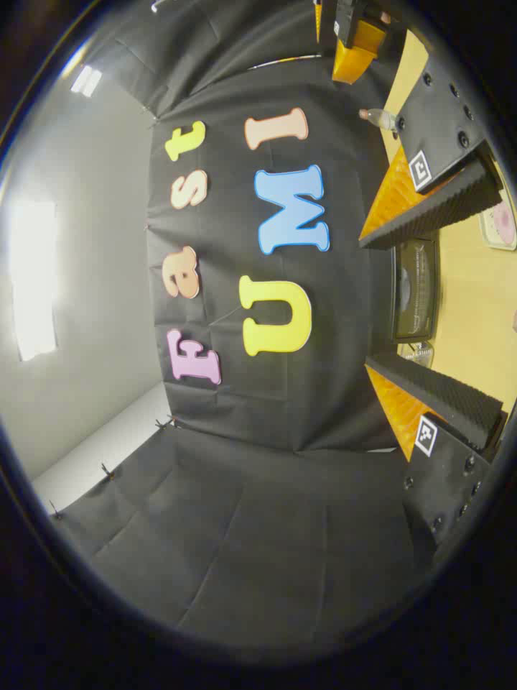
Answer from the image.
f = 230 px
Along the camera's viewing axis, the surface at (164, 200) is 0.995 meters out.
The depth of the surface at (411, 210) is 0.068 meters.
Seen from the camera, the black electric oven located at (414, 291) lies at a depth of 0.480 meters.
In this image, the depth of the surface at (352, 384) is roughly 0.934 meters.
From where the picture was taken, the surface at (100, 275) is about 1.760 meters away.
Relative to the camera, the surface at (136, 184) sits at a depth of 1.770 meters.
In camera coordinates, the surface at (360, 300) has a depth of 0.825 meters.
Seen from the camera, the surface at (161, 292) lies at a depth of 1.174 meters.
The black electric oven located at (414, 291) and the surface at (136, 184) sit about 2.941 meters from each other.
